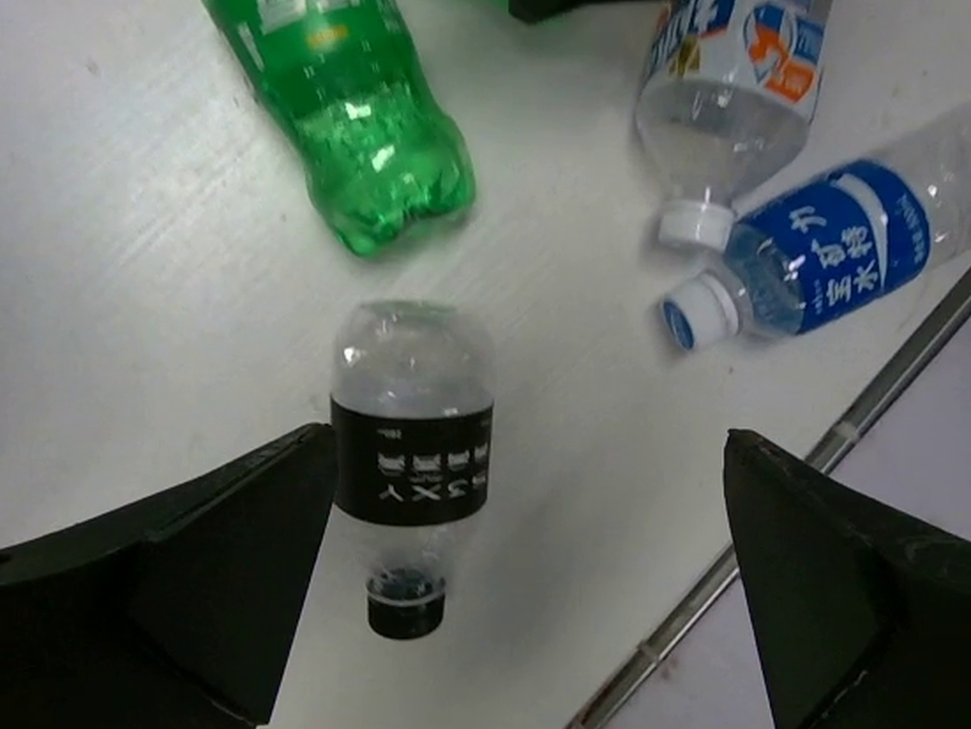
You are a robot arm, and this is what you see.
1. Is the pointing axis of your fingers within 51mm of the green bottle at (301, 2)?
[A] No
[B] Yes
A
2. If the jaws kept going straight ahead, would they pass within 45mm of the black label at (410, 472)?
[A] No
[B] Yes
A
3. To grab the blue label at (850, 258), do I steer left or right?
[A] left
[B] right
B
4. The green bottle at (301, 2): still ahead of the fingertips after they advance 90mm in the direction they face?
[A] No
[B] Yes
B
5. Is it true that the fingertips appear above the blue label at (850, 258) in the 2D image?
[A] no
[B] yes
A
